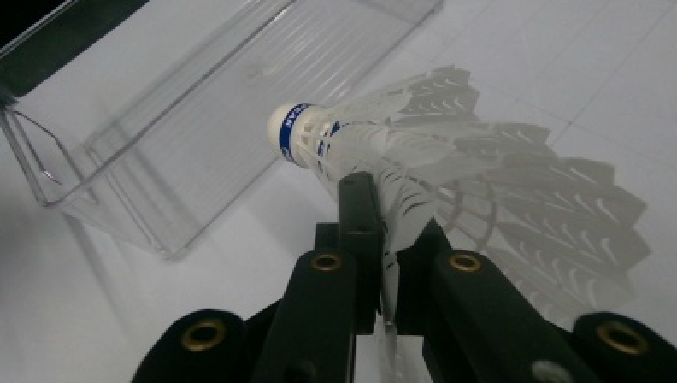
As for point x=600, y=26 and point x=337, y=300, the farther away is point x=600, y=26.
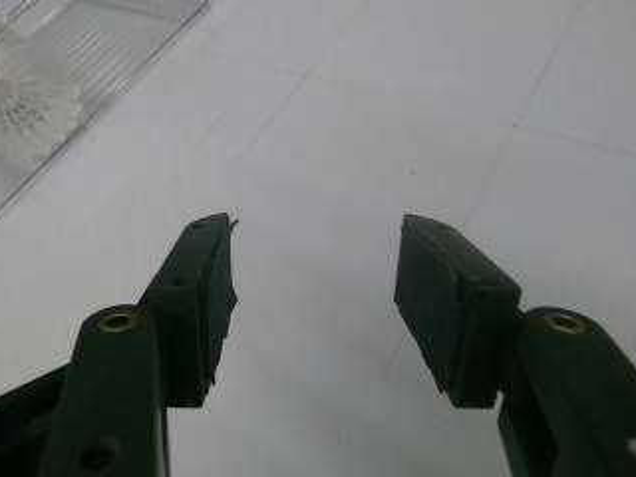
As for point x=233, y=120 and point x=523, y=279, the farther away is point x=233, y=120.
